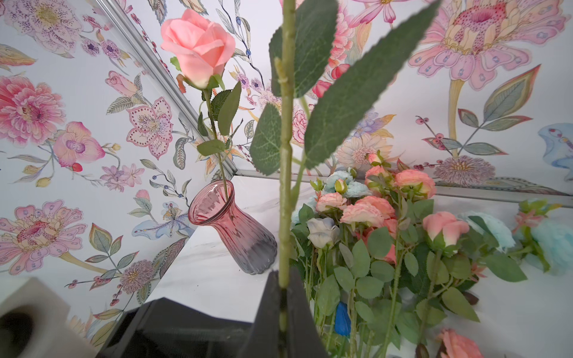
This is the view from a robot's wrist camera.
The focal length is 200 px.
Query: Edge to edge, how wide is the white flower seen at (325, 231) (cm)? Just the number.
Result: 5.4
Query: Which has more distance from the camera: the pink bloom seen at (76, 147) or the white flower seen at (325, 231)?
Result: pink bloom
Query: What depth would a depth sensor at the camera report for the deep blue tulip seen at (343, 319) (cm)? Just the number.
Result: 31.8
